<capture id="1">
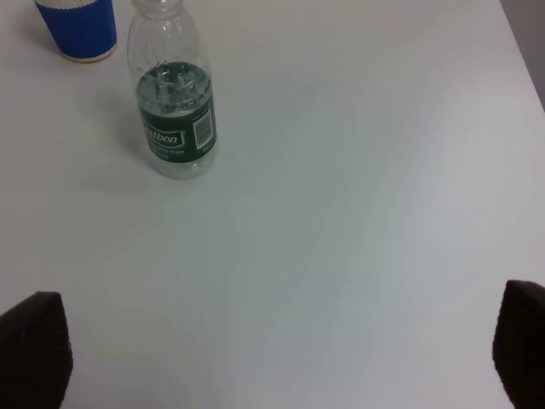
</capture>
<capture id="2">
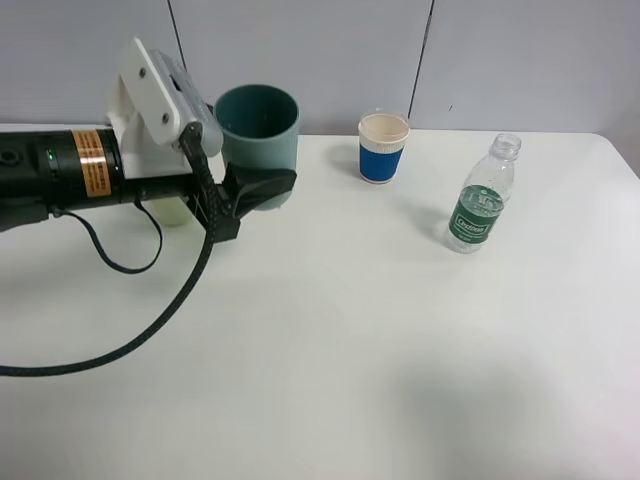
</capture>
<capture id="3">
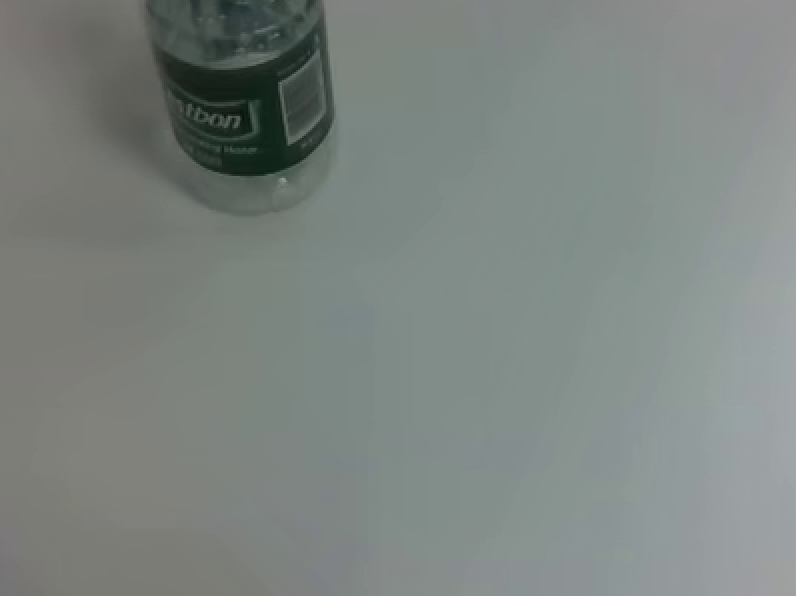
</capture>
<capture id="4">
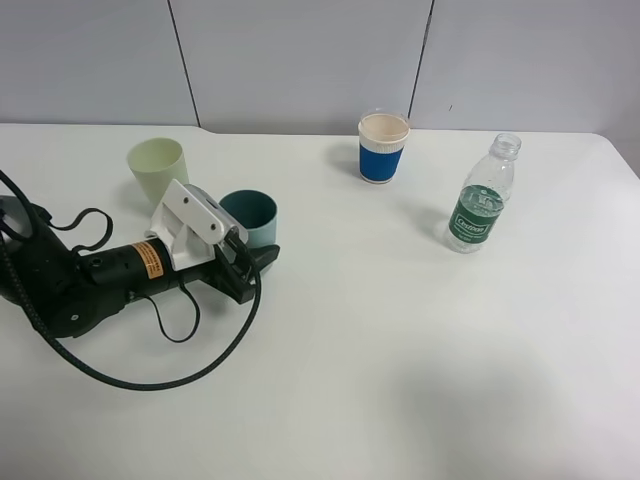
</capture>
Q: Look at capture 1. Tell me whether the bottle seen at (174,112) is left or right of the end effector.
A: left
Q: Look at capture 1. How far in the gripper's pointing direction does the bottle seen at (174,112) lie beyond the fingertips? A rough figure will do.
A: 28cm
